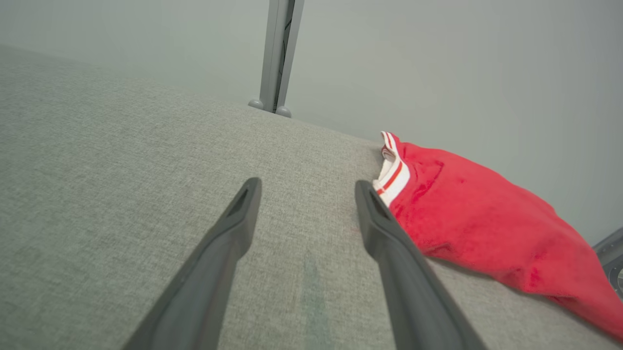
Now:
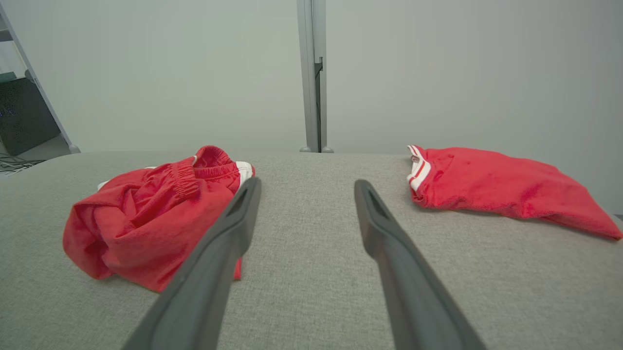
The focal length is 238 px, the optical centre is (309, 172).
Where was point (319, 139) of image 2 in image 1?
[276, 95]
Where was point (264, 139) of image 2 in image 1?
[204, 76]
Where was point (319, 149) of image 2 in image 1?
[274, 108]
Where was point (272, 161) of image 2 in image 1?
[175, 103]
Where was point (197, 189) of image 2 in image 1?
out of view
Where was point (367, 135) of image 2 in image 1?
[335, 106]
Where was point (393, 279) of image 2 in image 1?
on the gripper
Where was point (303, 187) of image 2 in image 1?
[195, 160]
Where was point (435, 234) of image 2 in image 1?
hidden
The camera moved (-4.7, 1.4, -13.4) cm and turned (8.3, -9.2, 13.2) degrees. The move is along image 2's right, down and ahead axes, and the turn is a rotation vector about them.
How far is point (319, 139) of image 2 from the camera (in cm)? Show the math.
Match in image 1: (276, 95)
Lens distortion: small
Without the rotation = (276, 95) rotated by (-8.3, 9.2, -13.2) degrees = (303, 137)
Disparity in x = 303 − 319 = -16 px
Pixels from centre = 303 − 309 = -6 px
Depth = (focal length × move right − pixels from centre × move ahead) ÷ disparity = (238 × (-4.7) − (-6) × (-13.4)) ÷ (-16) = (-1118.6 − 80.4) ÷ (-16) = -1199 ÷ (-16) = 74.9 cm
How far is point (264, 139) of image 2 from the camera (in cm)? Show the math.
Match in image 1: (204, 76)
Lens distortion: small
Without the rotation = (204, 76) rotated by (-8.3, 9.2, -13.2) degrees = (237, 138)
Disparity in x = 237 − 264 = -27 px
Pixels from centre = 237 − 309 = -72 px
Depth = (focal length × move right − pixels from centre × move ahead) ÷ disparity = (238 × (-4.7) − (-72) × (-13.4)) ÷ (-27) = (-1118.6 − 964.8) ÷ (-27) = -2083.4 ÷ (-27) = 77.2 cm
